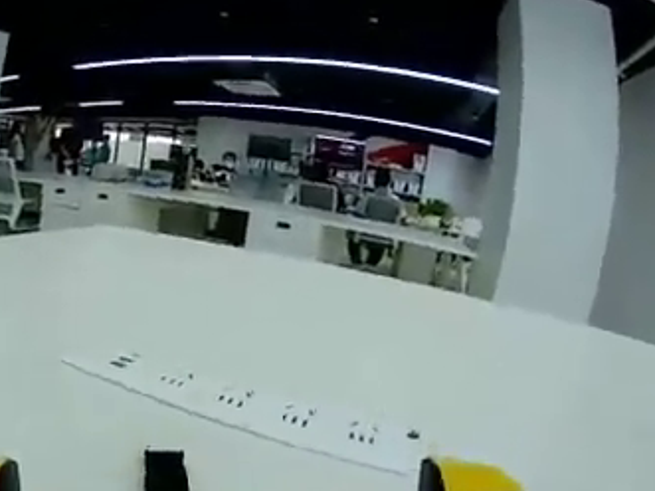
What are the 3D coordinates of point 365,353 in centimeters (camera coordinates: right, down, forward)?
(3.6, 9.6, 36.9)

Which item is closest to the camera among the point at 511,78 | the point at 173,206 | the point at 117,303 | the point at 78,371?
the point at 78,371

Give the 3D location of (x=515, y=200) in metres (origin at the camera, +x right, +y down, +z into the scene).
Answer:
(0.963, -0.237, 1.957)

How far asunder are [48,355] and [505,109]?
250.2 centimetres

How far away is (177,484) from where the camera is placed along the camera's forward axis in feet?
0.486

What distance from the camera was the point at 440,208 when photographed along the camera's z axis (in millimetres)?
4181

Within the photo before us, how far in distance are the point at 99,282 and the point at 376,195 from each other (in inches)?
125.40

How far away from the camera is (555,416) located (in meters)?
0.299

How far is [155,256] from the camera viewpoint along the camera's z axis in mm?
602

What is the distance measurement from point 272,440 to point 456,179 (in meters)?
5.196

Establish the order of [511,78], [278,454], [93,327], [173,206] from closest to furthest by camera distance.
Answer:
1. [278,454]
2. [93,327]
3. [511,78]
4. [173,206]

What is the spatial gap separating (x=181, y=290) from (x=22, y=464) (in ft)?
1.080

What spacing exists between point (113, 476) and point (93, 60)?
206.08 inches

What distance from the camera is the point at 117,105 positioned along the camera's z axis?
430.1 cm

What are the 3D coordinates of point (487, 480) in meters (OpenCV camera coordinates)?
(0.046, 0.058, 0.092)

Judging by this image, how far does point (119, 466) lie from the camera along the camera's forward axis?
6.09 inches

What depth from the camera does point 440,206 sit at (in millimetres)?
4196

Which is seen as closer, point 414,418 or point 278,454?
point 278,454

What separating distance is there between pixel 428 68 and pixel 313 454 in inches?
167.21

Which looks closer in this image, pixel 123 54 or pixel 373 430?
pixel 373 430

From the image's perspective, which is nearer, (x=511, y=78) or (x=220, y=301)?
(x=220, y=301)

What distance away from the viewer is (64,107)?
13.618 feet

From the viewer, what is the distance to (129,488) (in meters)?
0.143
